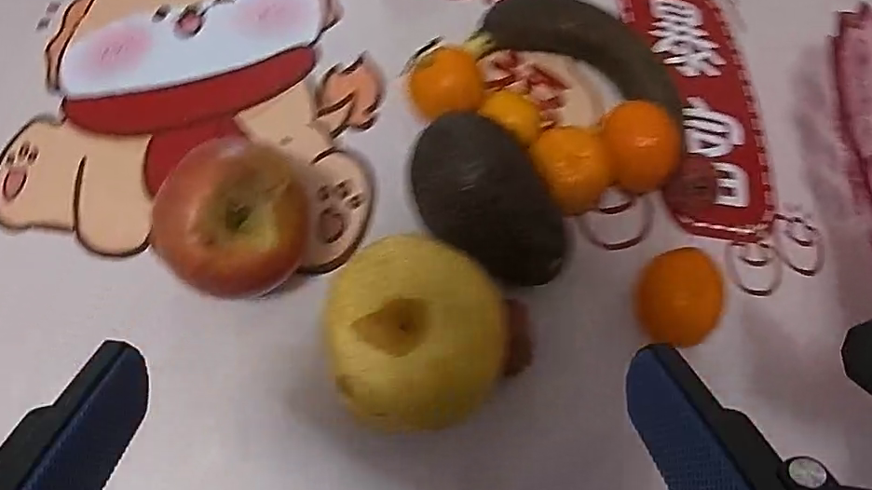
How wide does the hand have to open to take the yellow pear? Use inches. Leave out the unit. 2.5
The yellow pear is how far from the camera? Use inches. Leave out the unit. 7.3
